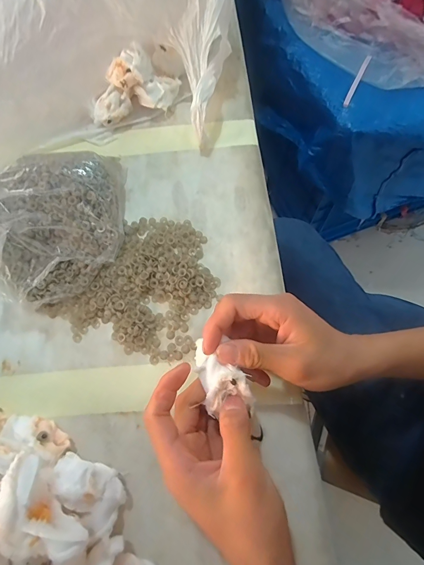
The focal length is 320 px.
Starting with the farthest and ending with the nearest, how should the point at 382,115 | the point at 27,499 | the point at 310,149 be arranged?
the point at 310,149 > the point at 382,115 > the point at 27,499

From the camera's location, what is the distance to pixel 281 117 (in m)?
0.831

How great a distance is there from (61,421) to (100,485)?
7.7 centimetres

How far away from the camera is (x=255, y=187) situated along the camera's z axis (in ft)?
1.275

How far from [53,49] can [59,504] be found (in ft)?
1.528

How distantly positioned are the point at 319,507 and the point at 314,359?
5.36 inches

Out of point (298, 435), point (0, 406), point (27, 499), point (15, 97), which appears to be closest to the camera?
point (27, 499)

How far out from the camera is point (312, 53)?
691mm

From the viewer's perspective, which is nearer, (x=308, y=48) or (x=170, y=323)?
(x=170, y=323)

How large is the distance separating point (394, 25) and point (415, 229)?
65.7 centimetres

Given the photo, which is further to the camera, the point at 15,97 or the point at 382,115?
the point at 382,115

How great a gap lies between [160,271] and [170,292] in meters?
0.027

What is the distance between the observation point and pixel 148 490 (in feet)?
0.949

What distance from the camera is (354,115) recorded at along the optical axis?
2.103ft

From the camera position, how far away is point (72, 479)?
0.860 feet

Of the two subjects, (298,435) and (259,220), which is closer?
(298,435)

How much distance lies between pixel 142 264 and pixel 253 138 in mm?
217

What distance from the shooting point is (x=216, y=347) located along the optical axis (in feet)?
0.844

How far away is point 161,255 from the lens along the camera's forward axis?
0.357 meters

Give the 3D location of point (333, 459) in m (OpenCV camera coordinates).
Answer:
(0.196, 0.286, 0.521)

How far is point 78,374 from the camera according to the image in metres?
0.327

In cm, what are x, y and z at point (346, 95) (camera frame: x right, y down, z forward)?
(27.1, -37.7, 64.9)

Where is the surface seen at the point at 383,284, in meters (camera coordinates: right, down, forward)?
(0.572, 0.006, 1.075)
